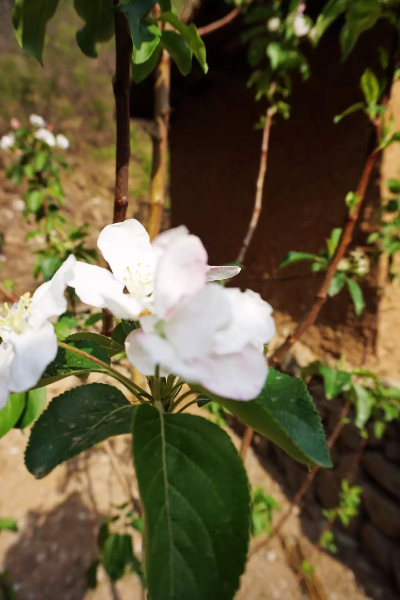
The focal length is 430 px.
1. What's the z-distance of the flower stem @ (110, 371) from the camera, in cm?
13.5 cm
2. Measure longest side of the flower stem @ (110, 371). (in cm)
3.5 cm
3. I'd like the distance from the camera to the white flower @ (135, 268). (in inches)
5.4 in
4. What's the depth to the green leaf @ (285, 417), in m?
0.117 m
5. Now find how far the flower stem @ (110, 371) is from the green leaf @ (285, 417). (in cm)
5.5 cm
